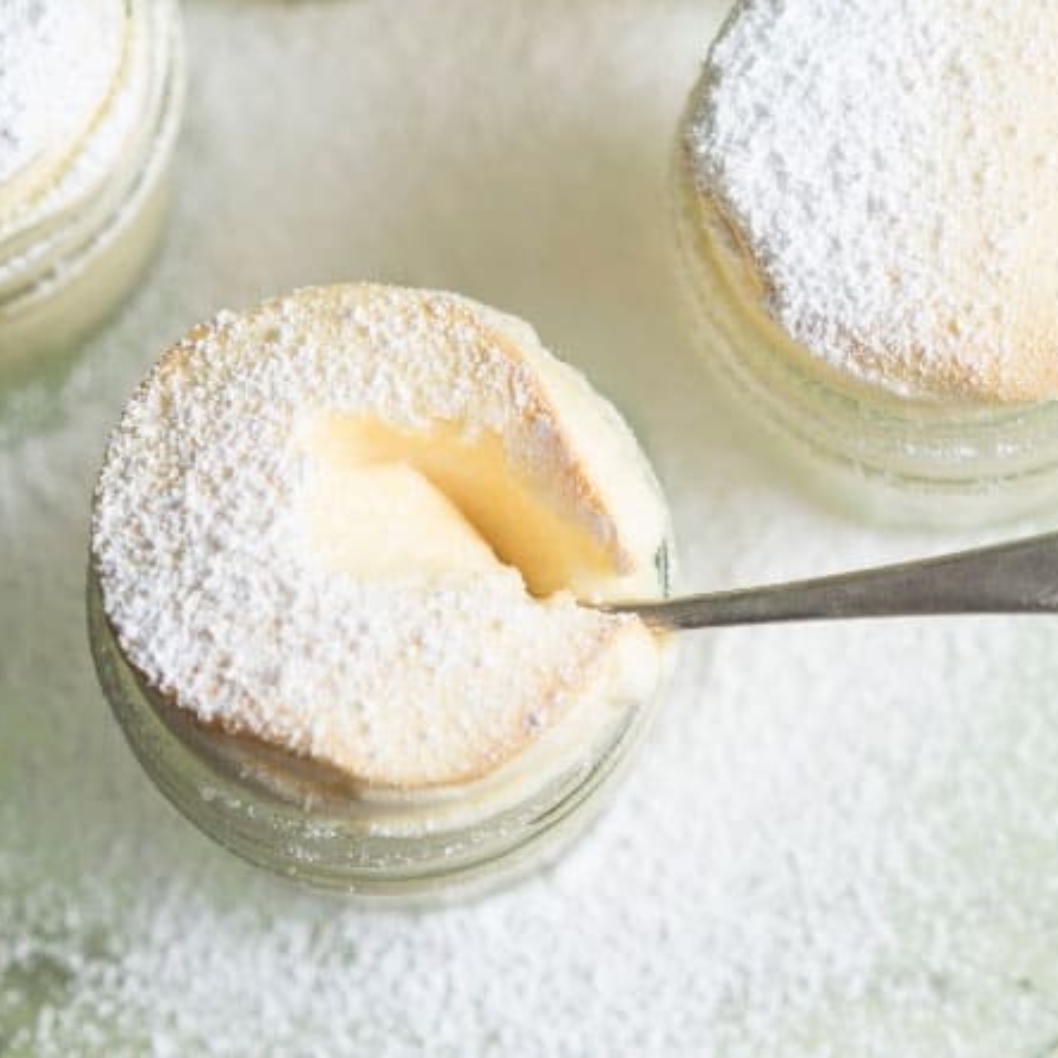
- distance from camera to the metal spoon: 43.3 cm
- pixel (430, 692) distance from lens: 41.9 cm
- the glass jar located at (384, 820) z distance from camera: 42.7 cm
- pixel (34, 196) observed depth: 45.9 cm
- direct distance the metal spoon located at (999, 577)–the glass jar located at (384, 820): 8.5 cm
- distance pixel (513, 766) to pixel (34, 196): 10.6 cm
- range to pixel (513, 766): 42.3 cm
